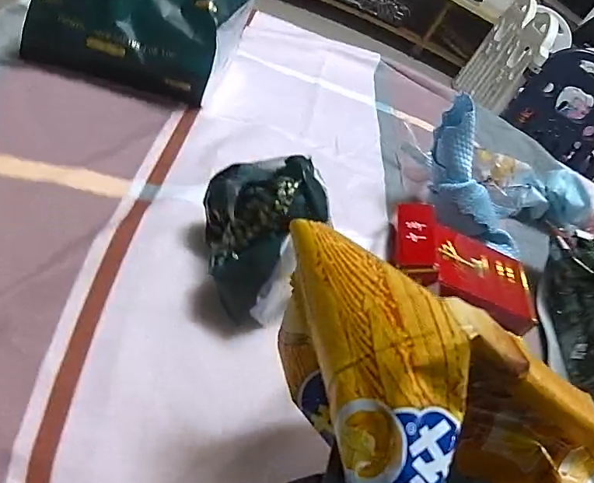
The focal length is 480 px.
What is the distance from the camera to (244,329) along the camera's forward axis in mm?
215

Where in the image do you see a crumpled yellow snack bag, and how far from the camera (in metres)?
(401, 417), 0.086 metres

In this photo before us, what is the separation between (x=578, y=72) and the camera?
1265 mm

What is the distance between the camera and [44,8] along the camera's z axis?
277 mm

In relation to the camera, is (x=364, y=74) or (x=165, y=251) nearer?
(x=165, y=251)

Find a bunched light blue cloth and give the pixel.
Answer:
(487,183)

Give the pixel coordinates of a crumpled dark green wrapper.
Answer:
(261,230)

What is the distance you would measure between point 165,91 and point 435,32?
7.029 ft

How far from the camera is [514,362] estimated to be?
0.097 meters

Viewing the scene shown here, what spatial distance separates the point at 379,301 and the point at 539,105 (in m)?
1.560

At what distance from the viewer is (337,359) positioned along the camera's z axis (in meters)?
0.096

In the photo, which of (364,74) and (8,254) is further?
(364,74)

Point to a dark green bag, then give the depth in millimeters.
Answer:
[129, 28], 292 millimeters

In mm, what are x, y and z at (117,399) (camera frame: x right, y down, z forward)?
(-72, 58, 170)

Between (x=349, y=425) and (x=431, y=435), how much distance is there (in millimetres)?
17

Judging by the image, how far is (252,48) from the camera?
423 millimetres

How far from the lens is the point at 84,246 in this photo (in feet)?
0.705

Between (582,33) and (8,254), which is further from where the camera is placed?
(582,33)

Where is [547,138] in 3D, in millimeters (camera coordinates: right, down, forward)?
(824, -382, 1440)

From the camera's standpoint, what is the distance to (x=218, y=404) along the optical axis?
0.184 metres

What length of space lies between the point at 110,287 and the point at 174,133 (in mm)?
129
